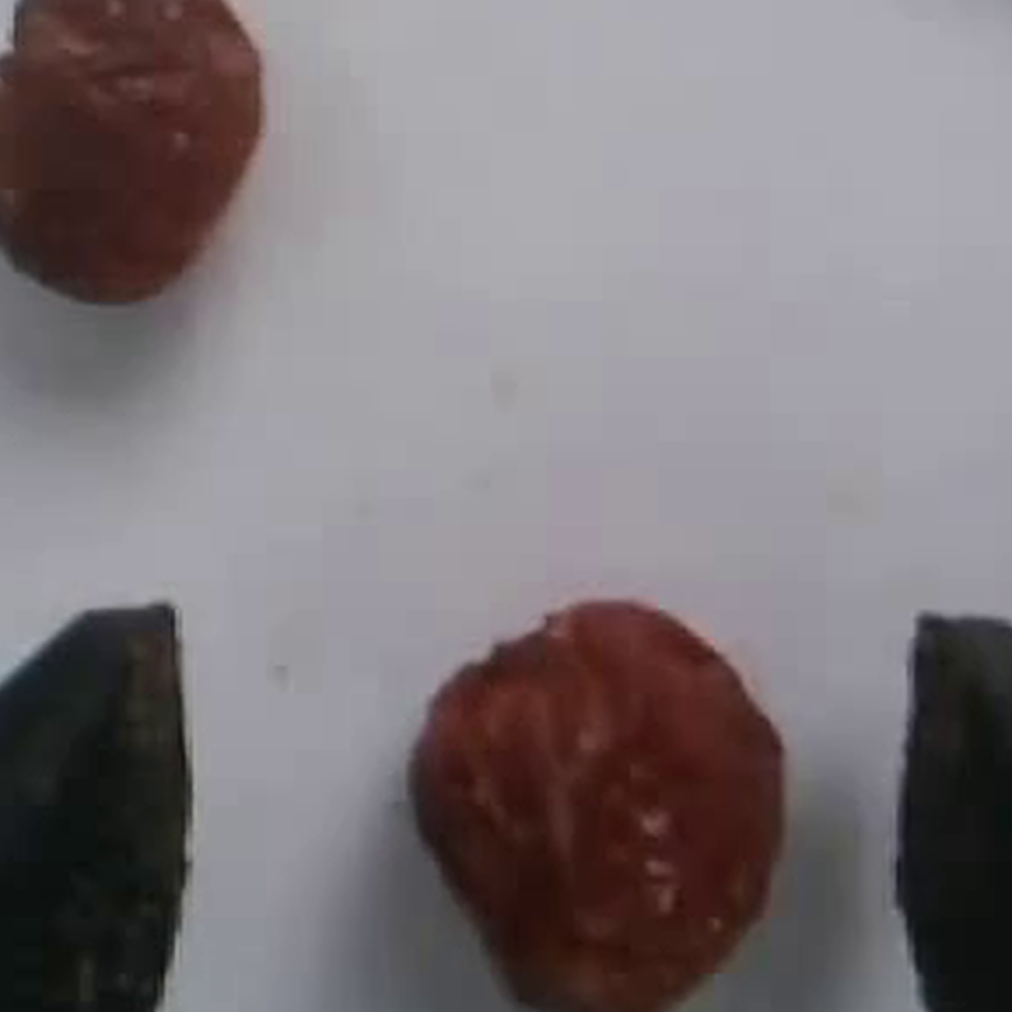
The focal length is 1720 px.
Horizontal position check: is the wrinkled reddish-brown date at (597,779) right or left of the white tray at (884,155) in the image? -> left
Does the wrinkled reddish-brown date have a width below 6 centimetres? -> yes
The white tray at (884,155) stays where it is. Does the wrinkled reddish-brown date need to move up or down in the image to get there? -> up
